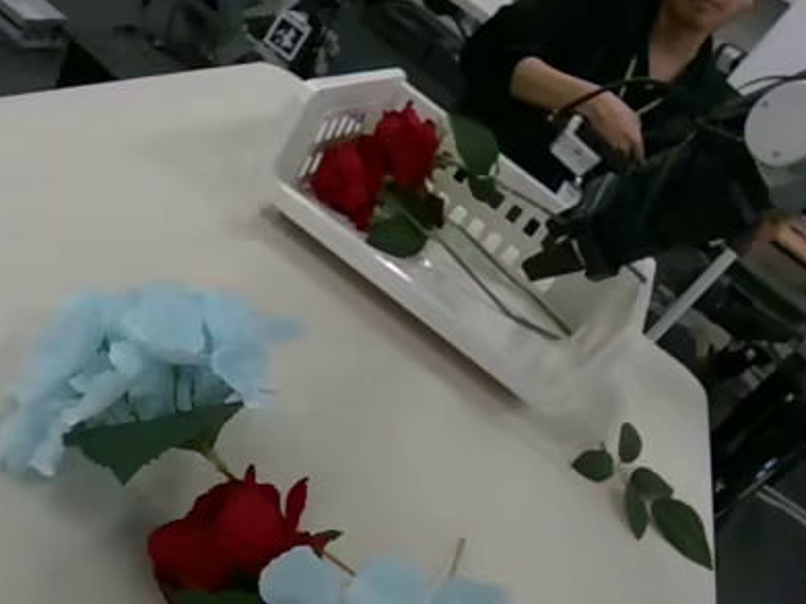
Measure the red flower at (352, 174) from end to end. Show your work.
Real span: about 7.9 cm
Edges: (336, 208), (371, 138)
Span in pixels = sqrt((371 - 336)^2 + (208 - 138)^2) = 78 px
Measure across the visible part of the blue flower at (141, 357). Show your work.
Real span: about 12.5 cm
Edges: (16, 401), (263, 316)
Span in pixels = sqrt((263 - 16)^2 + (401 - 316)^2) = 261 px
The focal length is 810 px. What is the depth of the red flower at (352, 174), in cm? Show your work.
Depth = focal length * real span / span in pixels = 810 * 7.9 / 78 = 82.0 cm
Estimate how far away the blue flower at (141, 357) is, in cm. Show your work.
Depth = focal length * real span / span in pixels = 810 * 12.5 / 261 = 38.8 cm
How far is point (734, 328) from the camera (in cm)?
351.5
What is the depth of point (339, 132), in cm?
81.6
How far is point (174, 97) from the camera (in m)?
0.83
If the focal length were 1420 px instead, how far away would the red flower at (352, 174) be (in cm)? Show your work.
Depth = focal length * real span / span in pixels = 1420 * 7.9 / 78 = 143.8 cm
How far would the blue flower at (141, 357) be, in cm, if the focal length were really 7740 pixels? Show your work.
Depth = focal length * real span / span in pixels = 7740 * 12.5 / 261 = 370.7 cm
